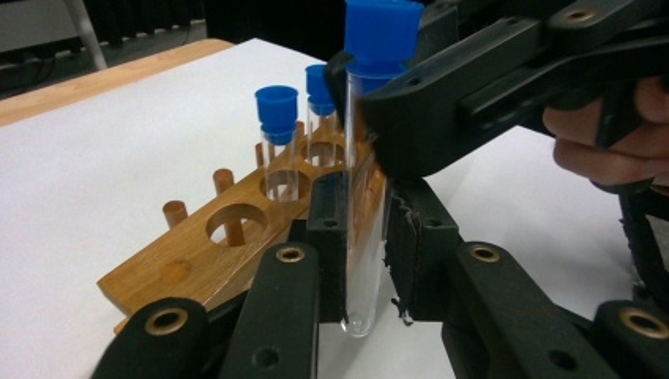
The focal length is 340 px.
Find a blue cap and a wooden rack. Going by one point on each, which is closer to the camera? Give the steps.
Blue cap: pixel (377, 30), depth: about 6.0 cm
Wooden rack: pixel (196, 261), depth: about 11.9 cm
Comparison: 6.0 < 11.9
Closer to the camera: blue cap
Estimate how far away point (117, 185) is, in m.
0.264
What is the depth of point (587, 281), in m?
0.234
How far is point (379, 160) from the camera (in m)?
0.074
